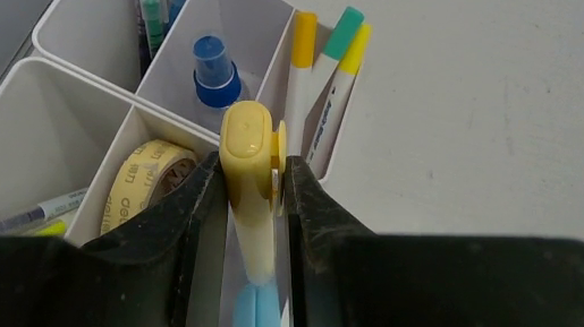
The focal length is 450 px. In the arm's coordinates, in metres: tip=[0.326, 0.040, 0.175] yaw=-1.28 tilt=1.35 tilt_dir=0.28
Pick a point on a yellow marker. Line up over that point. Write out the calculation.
Yellow marker: at (253, 155)
Spot straight below the gripper: (257, 165)
Error right in the picture: about -0.001 m
Error up in the picture: about -0.006 m (measured parallel to the ground, though from here the point appears above the landing spot)
Picture right, in the arm's axes = (cos(yaw), sin(yaw)) = (cos(-1.28), sin(-1.28)) = (0.287, -0.958)
Picture up, in the arm's axes = (-sin(yaw), cos(yaw)) = (0.958, 0.287)
Move = error right * picture right + error up * picture up = -0.001 * (0.287, -0.958) + (-0.006) * (0.958, 0.287) = (-0.006, -0.001) m
New position = tip + move = (0.326, 0.040) + (-0.006, -0.001) = (0.320, 0.039) m
Distance to move = sqrt((-0.006)^2 + (-0.001)^2) = 0.006 m
Lined up to begin with (within 0.02 m)? 0.006 < 0.02, so yes
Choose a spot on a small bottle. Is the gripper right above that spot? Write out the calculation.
Small bottle: at (220, 87)
Spot straight below the gripper: (257, 165)
Error right in the picture: about -0.019 m
Error up in the picture: about 0.057 m
Picture right, in the arm's axes = (cos(yaw), sin(yaw)) = (cos(-1.28), sin(-1.28)) = (0.287, -0.958)
Picture up, in the arm's axes = (-sin(yaw), cos(yaw)) = (0.958, 0.287)
Move = error right * picture right + error up * picture up = -0.019 * (0.287, -0.958) + 0.057 * (0.958, 0.287) = (0.049, 0.035) m
New position = tip + move = (0.326, 0.040) + (0.049, 0.035) = (0.375, 0.075) m
Distance to move = sqrt(0.049^2 + 0.035^2) = 0.060 m
Lined up (within 0.02 m)? 0.060 >= 0.02, so no
